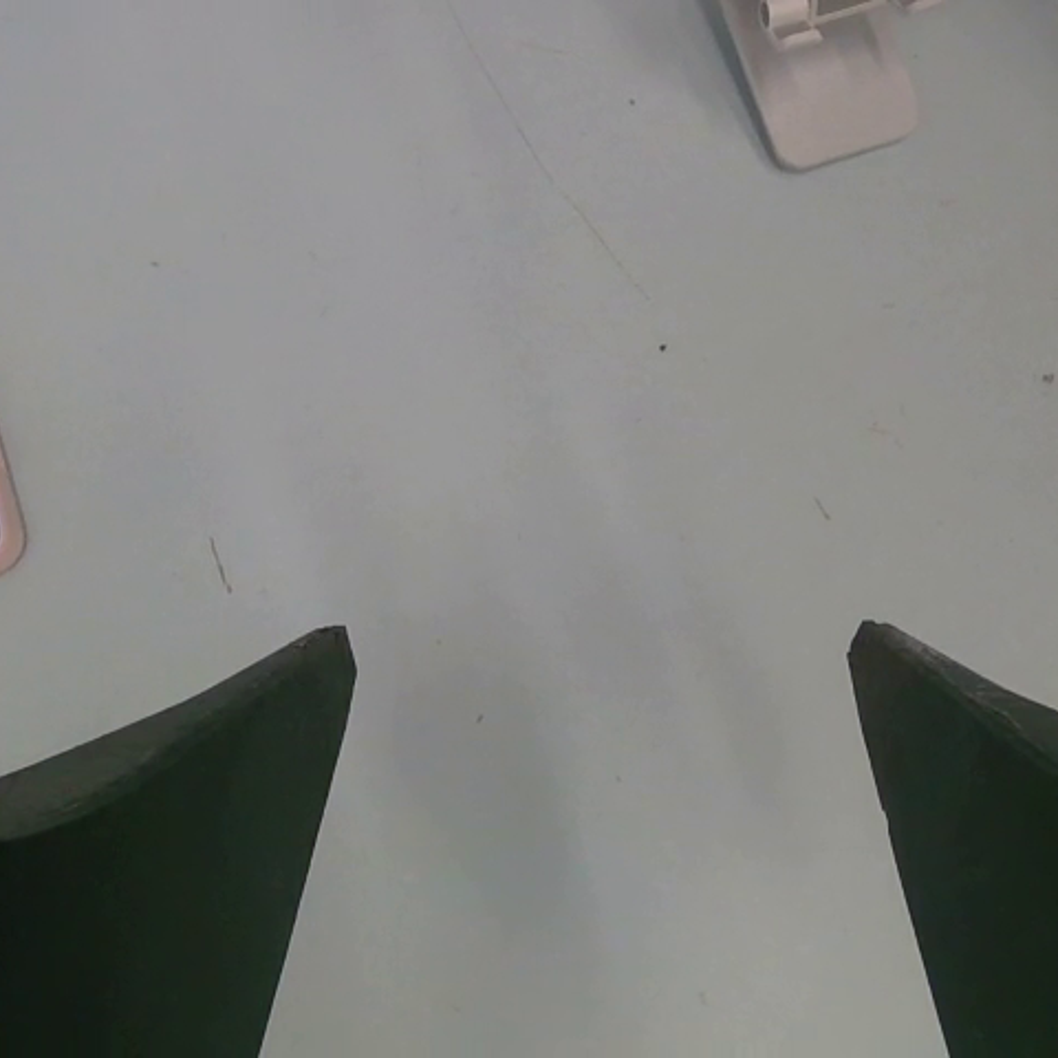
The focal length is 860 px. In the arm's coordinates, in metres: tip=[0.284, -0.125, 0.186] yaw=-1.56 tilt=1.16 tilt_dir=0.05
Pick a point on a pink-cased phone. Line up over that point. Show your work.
Pink-cased phone: pixel (5, 552)
Going straight down, the gripper lands at: (651, 713)
Error right in the image ≈ -0.255 m
Error up in the image ≈ 0.065 m
Image right, in the arm's axes = (cos(yaw), sin(yaw)) = (cos(-1.56), sin(-1.56)) = (0.011, -1.000)
Image up, in the arm's axes = (-sin(yaw), cos(yaw)) = (1.000, 0.011)
Move = error right · image right + error up · image up = -0.255 · (0.011, -1.000) + 0.065 · (1.000, 0.011) = (0.062, 0.256) m
Goal = tip + move = (0.284, -0.125) + (0.062, 0.256) = (0.346, 0.131) m
Length of the move = √(0.062² + 0.256²) = 0.263 m
Lined up before the move (within 0.02 m)? 0.263 ≥ 0.02, so no
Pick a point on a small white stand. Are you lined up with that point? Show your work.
Small white stand: pixel (834, 93)
Going straight down, the gripper lands at: (651, 713)
Error right in the image ≈ 0.085 m
Error up in the image ≈ 0.264 m
Image right, in the arm's axes = (cos(yaw), sin(yaw)) = (cos(-1.56), sin(-1.56)) = (0.011, -1.000)
Image up, in the arm's axes = (-sin(yaw), cos(yaw)) = (1.000, 0.011)
Move = error right · image right + error up · image up = 0.085 · (0.011, -1.000) + 0.264 · (1.000, 0.011) = (0.265, -0.082) m
Goal = tip + move = (0.284, -0.125) + (0.265, -0.082) = (0.549, -0.207) m
Length of the move = √(0.265² + (-0.082)²) = 0.277 m
Lined up (within 0.02 m)? 0.277 ≥ 0.02, so no
